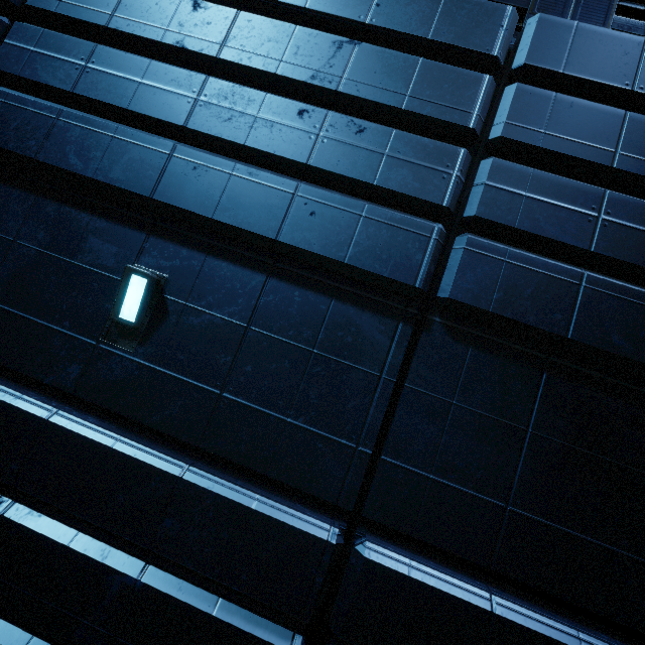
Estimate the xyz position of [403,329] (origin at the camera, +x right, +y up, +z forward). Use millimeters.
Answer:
(850, -69, 3381)

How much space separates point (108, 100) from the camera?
376 cm

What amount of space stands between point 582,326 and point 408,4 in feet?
13.4

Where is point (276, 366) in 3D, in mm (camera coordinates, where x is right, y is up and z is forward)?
(-482, -461, 3389)

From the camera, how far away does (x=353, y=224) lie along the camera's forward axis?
337 centimetres

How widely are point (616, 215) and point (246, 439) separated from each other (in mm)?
4362

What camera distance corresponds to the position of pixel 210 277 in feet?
11.8

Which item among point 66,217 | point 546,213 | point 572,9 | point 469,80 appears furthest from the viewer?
point 572,9

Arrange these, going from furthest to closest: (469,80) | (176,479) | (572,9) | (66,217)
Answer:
1. (572,9)
2. (66,217)
3. (469,80)
4. (176,479)

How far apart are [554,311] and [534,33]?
3166 millimetres

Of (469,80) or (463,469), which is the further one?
(469,80)

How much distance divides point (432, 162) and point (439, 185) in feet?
0.90

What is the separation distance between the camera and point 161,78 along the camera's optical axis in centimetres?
377

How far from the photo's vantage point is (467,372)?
328 cm

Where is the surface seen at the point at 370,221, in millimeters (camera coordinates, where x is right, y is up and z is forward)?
(499, 1056, 3361)

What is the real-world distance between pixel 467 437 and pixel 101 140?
512cm

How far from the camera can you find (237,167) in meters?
3.54

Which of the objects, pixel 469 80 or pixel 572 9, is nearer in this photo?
pixel 469 80

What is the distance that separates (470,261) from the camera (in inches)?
127

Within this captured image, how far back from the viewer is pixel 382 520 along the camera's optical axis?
10.2 ft

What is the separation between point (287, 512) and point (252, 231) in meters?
2.80

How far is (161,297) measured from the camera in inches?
141

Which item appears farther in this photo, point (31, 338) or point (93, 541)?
point (31, 338)
